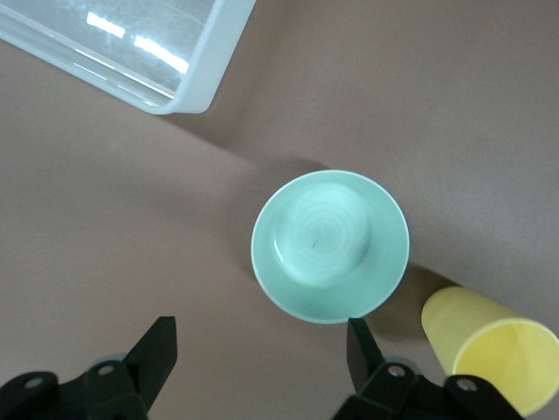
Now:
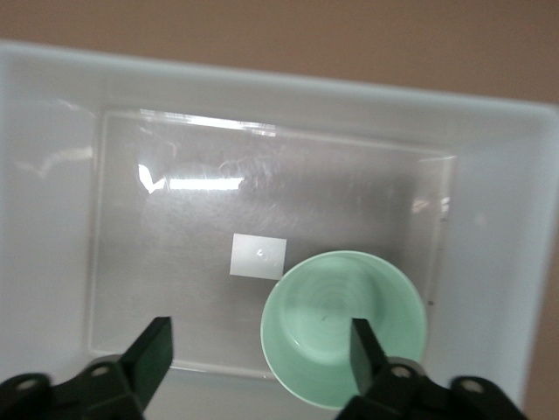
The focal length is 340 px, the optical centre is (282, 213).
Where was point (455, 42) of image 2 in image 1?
out of view
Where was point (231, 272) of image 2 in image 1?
out of view
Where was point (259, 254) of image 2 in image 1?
out of view
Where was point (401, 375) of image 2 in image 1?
on the gripper
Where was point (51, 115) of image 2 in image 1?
out of view
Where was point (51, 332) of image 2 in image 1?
out of view
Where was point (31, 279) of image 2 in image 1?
out of view
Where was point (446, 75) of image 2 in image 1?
out of view
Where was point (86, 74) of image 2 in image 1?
out of view
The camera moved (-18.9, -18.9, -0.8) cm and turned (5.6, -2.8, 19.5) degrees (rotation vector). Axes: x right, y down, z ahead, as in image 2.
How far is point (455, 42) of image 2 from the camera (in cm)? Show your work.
In image 1: out of view, so can't triangulate
Depth ~ 27.2 cm
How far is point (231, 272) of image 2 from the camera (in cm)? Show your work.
In image 1: out of view, so can't triangulate
Depth ~ 28.8 cm
